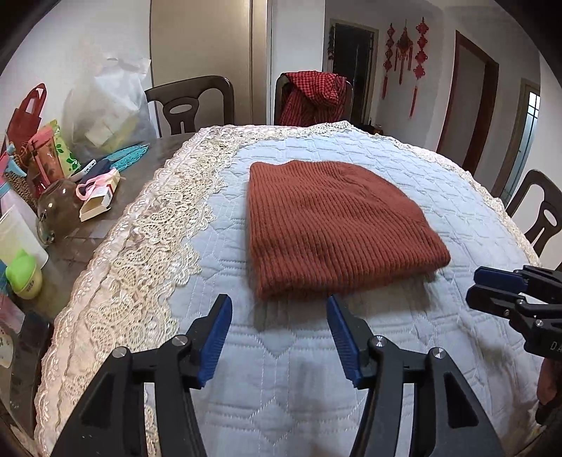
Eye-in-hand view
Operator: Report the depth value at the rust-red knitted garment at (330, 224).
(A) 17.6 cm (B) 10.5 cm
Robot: (A)
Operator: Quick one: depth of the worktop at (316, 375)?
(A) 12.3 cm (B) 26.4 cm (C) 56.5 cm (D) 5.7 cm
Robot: (A)
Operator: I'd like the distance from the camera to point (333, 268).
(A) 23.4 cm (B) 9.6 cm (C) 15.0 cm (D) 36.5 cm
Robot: (C)
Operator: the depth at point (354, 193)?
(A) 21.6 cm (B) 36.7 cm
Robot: (A)
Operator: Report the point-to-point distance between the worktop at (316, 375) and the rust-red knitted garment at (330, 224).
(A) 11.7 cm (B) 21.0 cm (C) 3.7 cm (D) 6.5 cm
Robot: (A)
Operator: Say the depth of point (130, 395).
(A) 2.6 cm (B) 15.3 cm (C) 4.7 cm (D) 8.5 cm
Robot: (C)
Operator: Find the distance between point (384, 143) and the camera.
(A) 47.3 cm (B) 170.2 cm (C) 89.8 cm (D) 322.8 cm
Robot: (A)
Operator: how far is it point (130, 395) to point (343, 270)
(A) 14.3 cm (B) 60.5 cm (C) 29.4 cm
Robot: (A)
